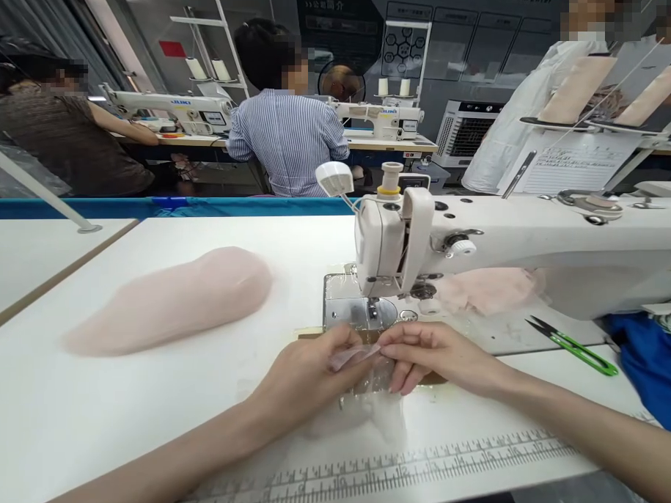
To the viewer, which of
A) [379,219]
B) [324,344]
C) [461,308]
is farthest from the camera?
[461,308]

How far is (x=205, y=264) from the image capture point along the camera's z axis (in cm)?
32.5

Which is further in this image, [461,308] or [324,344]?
[461,308]

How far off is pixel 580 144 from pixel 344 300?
0.557 meters

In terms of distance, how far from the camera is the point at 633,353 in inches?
9.37

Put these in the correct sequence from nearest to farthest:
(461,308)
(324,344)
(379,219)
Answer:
(379,219) → (324,344) → (461,308)

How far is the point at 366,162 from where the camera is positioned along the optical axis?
1.408 meters

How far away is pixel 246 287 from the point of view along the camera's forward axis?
0.318m

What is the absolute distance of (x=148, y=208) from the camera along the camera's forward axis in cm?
66.0

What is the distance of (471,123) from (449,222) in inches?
94.93

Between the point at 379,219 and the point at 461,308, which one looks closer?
the point at 379,219

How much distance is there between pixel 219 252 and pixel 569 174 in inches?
26.16

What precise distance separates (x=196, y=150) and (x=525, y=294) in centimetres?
188.9

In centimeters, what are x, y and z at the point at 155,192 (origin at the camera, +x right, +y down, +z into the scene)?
(-101.6, -45.6, 151.2)

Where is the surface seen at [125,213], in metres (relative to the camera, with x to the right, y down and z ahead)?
(-0.511, -0.125, 0.663)

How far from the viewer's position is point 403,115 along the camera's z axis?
3.962 ft

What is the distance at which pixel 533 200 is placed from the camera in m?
0.194

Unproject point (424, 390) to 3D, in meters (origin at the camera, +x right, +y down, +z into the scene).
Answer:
(0.096, 0.195, 0.241)

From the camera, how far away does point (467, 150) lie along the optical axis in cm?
201.6

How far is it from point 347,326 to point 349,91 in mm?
2398

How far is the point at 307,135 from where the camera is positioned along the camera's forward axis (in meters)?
0.892

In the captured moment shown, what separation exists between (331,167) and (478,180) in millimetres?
1448
